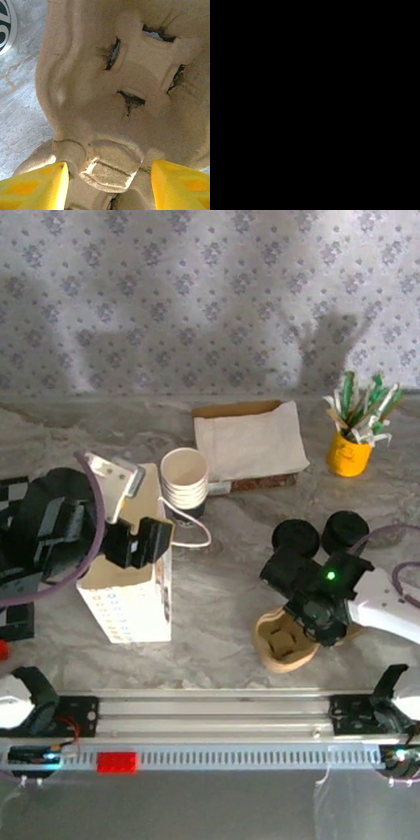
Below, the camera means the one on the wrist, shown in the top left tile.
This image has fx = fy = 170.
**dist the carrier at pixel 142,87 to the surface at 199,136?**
4.7 cm.

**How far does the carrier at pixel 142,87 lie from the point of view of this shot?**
11.9 cm.

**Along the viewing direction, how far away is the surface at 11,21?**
13.7 cm.

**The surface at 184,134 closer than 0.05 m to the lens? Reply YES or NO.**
NO.

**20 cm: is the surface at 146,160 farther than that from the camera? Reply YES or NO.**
NO.

